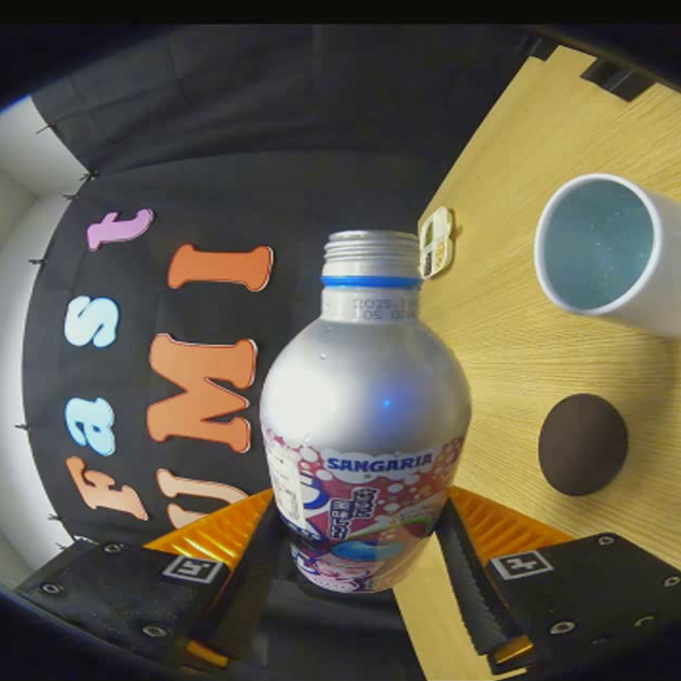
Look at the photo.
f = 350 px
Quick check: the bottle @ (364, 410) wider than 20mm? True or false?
True
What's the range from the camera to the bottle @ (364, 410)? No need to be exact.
8cm
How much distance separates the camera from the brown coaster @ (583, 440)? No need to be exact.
16cm
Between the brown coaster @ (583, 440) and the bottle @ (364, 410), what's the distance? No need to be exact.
15cm
